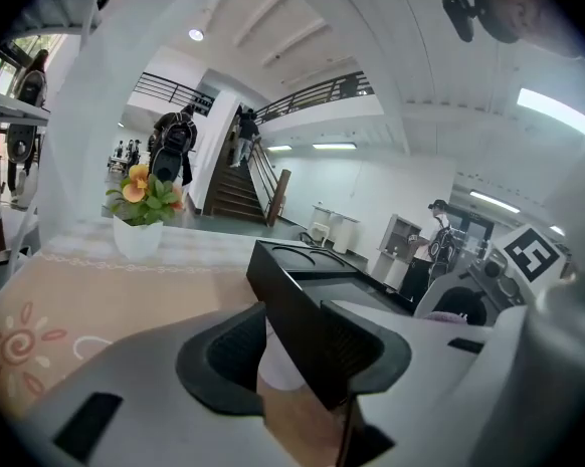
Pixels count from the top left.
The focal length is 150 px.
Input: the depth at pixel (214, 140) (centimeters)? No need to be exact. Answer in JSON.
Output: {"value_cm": 211}
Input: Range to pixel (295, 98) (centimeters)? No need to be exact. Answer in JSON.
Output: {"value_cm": 323}
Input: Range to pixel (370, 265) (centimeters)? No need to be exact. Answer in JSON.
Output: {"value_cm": 281}
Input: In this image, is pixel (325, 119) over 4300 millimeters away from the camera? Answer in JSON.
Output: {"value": false}
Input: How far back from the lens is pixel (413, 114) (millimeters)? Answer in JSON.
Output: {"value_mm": 1376}
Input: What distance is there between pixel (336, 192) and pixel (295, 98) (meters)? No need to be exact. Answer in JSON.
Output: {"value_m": 2.81}
